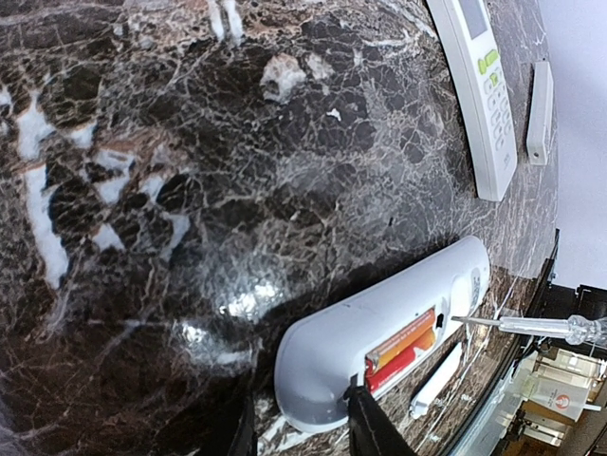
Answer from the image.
If sunlight bounced off a mirror at the orange battery at (395, 346) and landed on the white remote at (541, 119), which way in the frame would the reflected light travel, left or right? Right
When pixel columns are numbered from the left, which object has the smaller column index, the orange battery at (395, 346) or the white remote? The orange battery
If a waterline drawn on the image rose steadily from its bottom edge, which of the white remote or the orange battery at (395, 346) would it reach first? The orange battery
Would the white remote need a longer hook than the orange battery at (395, 346) to pull it in to the camera? Yes
If this scene were split into depth-ordered layers for compositing, would the layer for the orange battery at (395, 346) sit above the layer for the white remote? Yes
